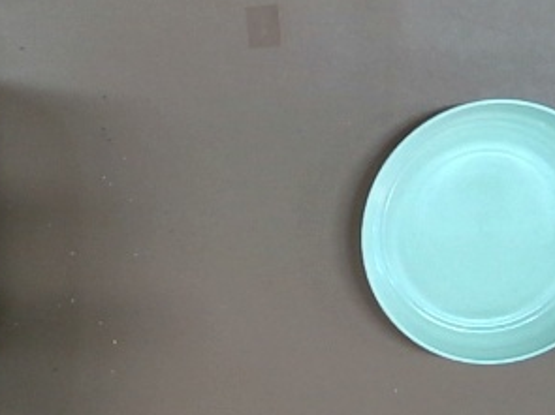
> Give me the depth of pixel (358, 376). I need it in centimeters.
Pixel (358, 376) sits about 57.9 centimeters away.
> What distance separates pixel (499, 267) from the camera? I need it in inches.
Close to 22.2 inches.
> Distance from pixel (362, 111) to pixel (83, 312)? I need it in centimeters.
Around 26.3 centimeters.
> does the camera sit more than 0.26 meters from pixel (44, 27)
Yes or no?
Yes.
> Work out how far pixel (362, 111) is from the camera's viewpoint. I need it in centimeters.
54.9 centimeters or so.
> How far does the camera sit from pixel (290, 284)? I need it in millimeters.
Roughly 565 millimeters from the viewpoint.
